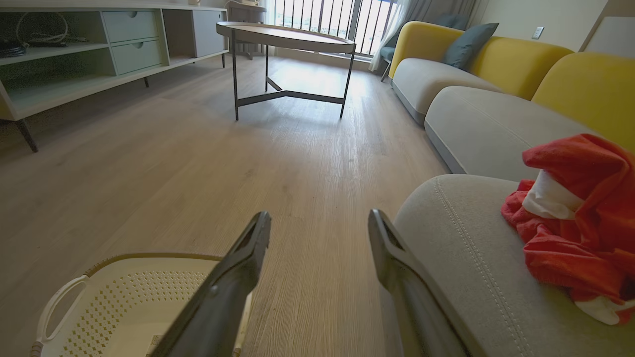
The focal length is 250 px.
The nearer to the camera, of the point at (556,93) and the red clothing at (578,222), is the red clothing at (578,222).
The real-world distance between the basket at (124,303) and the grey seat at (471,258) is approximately 616 mm.
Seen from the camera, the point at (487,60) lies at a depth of 1949 mm.
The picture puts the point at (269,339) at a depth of 511 mm.
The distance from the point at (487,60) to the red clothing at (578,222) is 2255 mm.
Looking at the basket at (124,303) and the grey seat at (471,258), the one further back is the basket.
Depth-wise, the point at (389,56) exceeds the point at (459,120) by 1872 mm.
